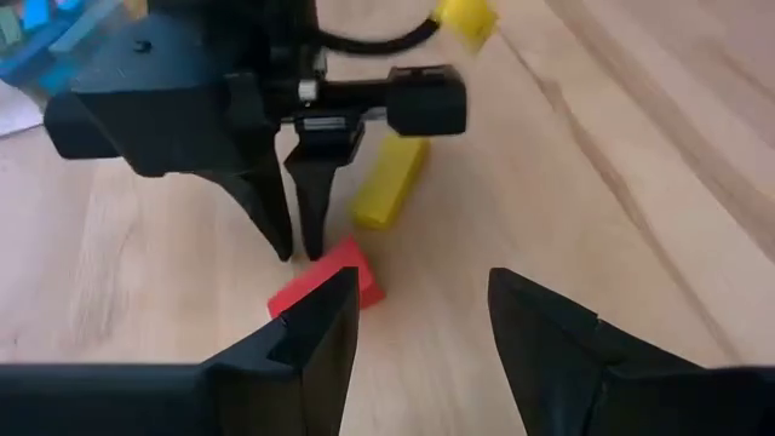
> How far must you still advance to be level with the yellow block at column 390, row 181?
5.1 inches
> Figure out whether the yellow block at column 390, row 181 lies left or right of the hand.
left
